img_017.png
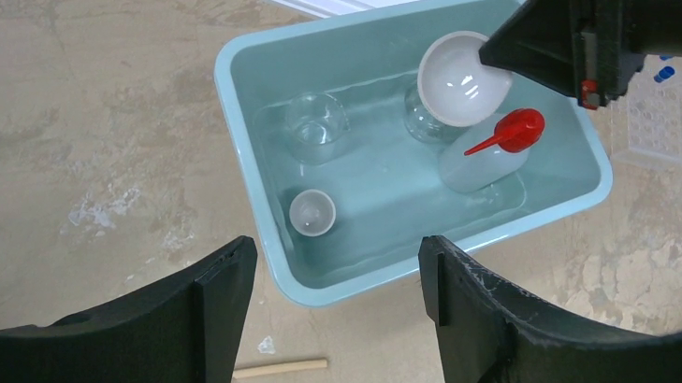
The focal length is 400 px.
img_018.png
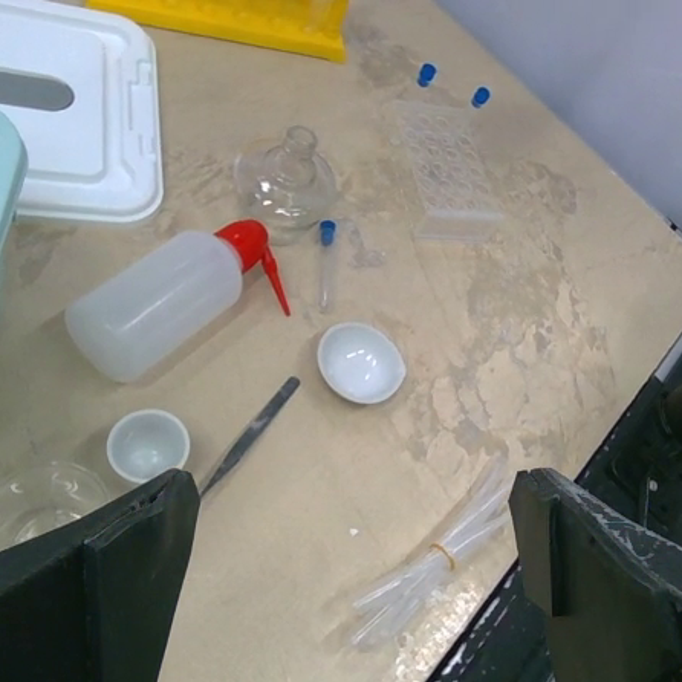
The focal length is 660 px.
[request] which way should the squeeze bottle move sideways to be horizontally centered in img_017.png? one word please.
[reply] left
